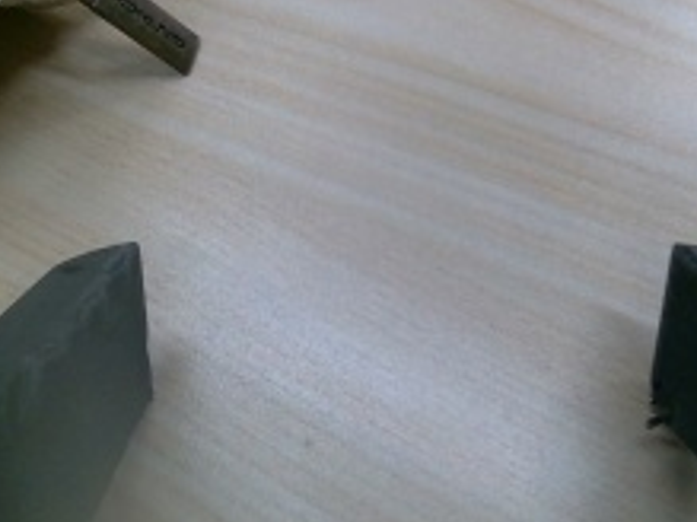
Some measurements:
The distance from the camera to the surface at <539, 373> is 11.1cm.
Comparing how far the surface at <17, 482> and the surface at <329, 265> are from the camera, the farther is the surface at <329, 265>.
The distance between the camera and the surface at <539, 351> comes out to 11.2cm.
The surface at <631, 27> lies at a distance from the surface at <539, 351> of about 7.8cm.
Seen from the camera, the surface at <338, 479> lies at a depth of 10.3cm.
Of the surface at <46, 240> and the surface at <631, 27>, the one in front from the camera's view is the surface at <46, 240>.
